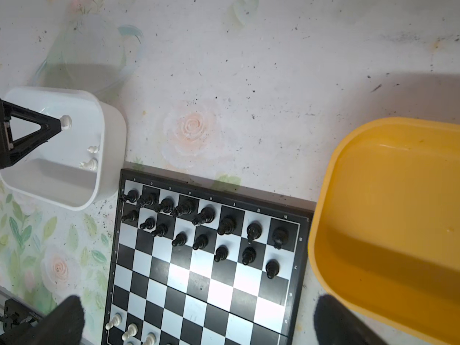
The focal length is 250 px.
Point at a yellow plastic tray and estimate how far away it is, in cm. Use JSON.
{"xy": [434, 236], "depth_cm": 24.7}
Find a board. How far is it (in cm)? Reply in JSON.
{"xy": [214, 308], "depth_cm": 32.9}
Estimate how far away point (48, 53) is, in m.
0.48
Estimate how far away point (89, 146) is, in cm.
43.3
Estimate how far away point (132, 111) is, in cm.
39.8
